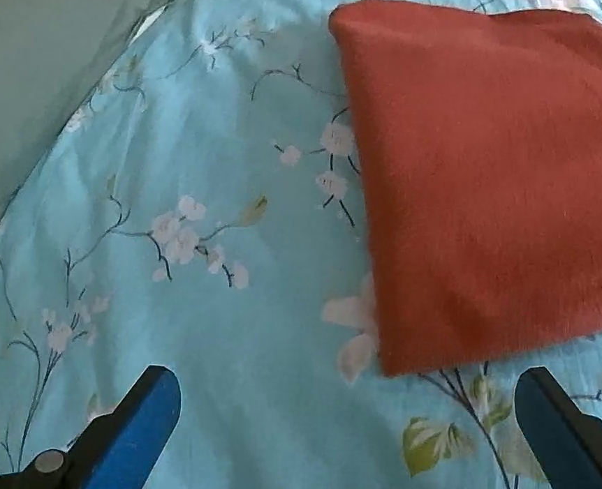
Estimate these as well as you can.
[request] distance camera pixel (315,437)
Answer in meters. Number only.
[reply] 0.173
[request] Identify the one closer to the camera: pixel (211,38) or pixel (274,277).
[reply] pixel (274,277)
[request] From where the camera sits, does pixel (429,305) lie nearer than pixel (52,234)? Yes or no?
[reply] yes
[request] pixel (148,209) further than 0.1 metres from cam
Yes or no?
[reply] yes
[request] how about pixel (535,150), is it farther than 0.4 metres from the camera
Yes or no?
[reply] no
